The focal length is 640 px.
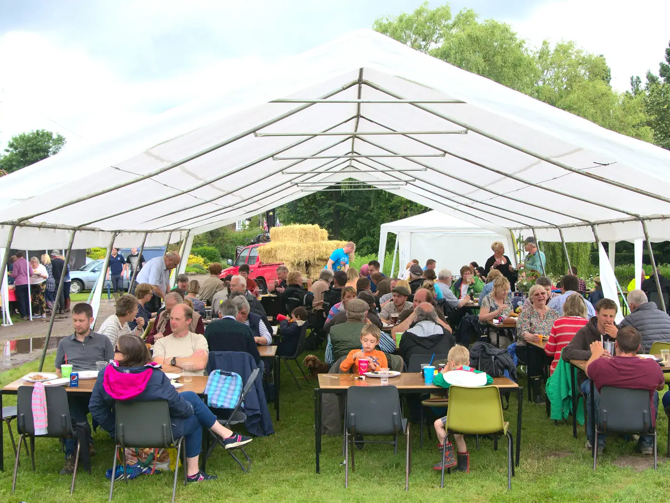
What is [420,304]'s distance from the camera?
6.03 metres

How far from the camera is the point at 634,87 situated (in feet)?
163

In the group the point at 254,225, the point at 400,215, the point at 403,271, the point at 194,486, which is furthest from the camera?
the point at 254,225

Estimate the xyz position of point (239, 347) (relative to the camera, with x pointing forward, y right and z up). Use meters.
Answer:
(5.61, -0.83, -0.83)

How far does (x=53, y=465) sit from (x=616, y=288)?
8.10 metres

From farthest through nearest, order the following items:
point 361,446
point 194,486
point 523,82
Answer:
1. point 523,82
2. point 361,446
3. point 194,486

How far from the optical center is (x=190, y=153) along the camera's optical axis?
537 cm

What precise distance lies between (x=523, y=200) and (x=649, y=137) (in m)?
23.4

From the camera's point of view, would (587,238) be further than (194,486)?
Yes

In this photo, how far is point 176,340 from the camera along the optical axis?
545cm

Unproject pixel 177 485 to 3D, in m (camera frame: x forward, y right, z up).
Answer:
(4.54, -1.10, -1.64)

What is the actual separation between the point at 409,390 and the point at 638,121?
93.0 feet

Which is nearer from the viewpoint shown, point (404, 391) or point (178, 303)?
point (404, 391)

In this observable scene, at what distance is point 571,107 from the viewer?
27.0m

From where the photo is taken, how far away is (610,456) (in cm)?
499

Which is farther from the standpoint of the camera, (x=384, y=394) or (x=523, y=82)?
(x=523, y=82)

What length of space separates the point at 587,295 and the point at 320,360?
5.89m

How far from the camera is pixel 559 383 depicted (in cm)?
570

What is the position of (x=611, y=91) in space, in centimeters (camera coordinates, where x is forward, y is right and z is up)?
(2808, 1221, 706)

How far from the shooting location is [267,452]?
5.31m

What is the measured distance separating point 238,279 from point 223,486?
4.15 m

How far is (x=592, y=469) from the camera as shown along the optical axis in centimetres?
470

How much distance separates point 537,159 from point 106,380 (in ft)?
13.5
